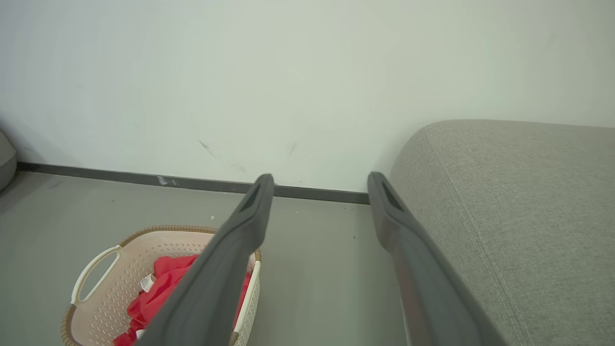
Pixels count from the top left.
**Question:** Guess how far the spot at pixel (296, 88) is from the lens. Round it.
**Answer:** Somewhere near 54 cm.

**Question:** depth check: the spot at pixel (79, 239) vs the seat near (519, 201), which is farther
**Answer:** The spot at pixel (79, 239), by depth.

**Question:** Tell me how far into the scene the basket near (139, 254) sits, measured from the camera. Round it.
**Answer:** Somewhere near 48 cm.

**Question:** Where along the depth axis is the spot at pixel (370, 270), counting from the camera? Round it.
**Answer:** The spot at pixel (370, 270) sits about 58 cm away.

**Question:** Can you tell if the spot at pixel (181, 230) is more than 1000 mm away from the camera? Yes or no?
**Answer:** No

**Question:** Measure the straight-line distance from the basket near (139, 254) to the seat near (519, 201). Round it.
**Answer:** approx 64 cm

